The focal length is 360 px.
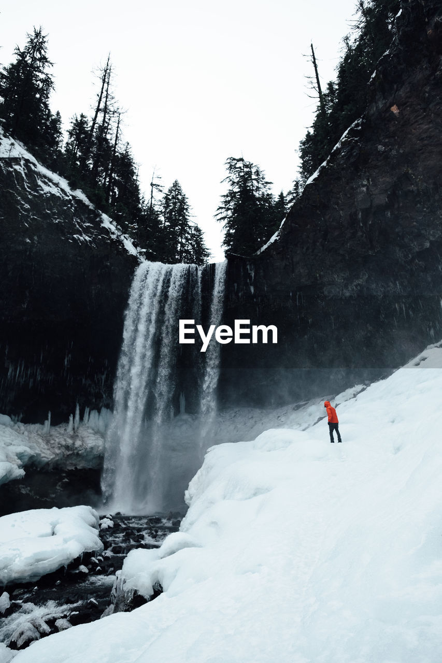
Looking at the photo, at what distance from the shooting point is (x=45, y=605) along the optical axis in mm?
9445

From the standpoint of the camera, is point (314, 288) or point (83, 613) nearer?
point (83, 613)

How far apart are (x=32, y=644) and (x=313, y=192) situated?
69.0ft

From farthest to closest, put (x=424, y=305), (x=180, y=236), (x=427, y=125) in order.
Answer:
(x=180, y=236)
(x=424, y=305)
(x=427, y=125)

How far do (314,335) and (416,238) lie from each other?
322 inches

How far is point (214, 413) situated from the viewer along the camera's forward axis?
86.5 feet

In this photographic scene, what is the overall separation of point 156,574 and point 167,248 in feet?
93.8

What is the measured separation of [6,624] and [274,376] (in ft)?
64.2

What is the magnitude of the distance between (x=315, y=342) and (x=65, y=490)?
59.7 feet

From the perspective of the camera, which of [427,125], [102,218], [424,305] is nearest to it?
[427,125]

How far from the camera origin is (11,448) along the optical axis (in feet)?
65.0

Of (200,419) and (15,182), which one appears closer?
(15,182)

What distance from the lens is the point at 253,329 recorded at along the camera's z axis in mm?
24922

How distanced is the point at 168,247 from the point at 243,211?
25.2 feet

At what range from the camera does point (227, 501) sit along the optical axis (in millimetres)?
8250

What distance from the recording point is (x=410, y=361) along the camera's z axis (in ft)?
56.9

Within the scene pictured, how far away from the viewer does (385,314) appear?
2092cm

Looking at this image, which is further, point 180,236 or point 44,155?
point 180,236

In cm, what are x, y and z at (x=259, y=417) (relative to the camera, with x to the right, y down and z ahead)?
(277, 611, 2575)

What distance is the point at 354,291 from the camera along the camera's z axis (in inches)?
838

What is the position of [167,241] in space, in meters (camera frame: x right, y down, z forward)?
(-5.05, -8.56, 34.22)

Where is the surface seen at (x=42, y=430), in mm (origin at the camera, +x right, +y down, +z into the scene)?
(-11241, 6258, 22797)

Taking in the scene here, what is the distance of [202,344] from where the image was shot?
25375 millimetres
